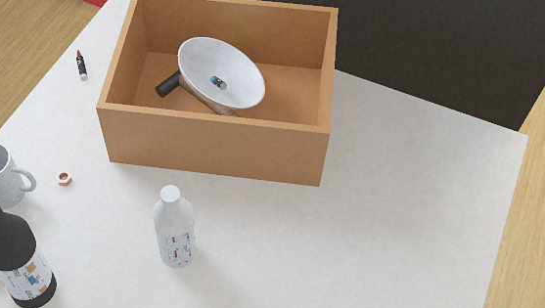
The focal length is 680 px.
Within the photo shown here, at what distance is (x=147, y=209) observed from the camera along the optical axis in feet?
4.016

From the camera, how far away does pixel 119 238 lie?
1190 mm

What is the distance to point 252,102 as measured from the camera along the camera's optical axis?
126.4 cm

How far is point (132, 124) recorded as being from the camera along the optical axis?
1167 millimetres

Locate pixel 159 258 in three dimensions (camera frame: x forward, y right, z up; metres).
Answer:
(1.172, -0.195, -0.182)

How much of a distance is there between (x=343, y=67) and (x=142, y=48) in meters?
0.538

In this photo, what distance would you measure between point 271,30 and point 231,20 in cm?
8.3

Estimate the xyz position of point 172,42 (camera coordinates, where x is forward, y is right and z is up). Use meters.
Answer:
(1.403, -0.209, 0.234)

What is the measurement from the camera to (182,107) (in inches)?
53.38

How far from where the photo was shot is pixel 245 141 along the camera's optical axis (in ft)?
3.849

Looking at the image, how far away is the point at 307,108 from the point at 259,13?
0.702 ft

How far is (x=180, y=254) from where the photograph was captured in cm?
112.2

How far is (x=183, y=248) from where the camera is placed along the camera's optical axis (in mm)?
1109

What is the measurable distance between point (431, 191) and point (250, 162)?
34.1 centimetres

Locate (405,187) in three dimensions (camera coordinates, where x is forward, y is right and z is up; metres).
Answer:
(1.281, 0.246, -0.061)

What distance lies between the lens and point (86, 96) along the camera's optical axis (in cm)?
136.3

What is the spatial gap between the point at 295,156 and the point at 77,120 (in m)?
0.455

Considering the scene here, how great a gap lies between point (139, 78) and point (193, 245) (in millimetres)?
425
